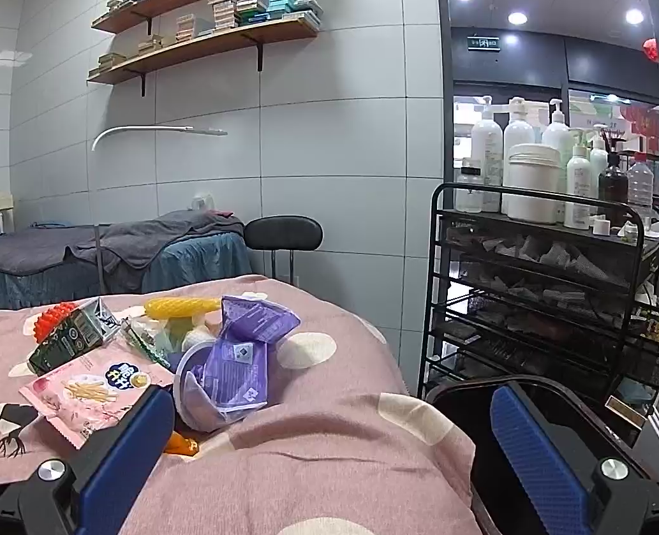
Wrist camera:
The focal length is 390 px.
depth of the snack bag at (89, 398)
About 27.5cm.
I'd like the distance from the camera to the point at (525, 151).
About 68.8cm.
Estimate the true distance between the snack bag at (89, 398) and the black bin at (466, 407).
About 43.2cm.
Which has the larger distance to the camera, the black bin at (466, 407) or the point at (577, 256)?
The point at (577, 256).
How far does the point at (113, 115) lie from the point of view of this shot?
About 177.5cm.
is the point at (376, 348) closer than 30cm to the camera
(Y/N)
N.
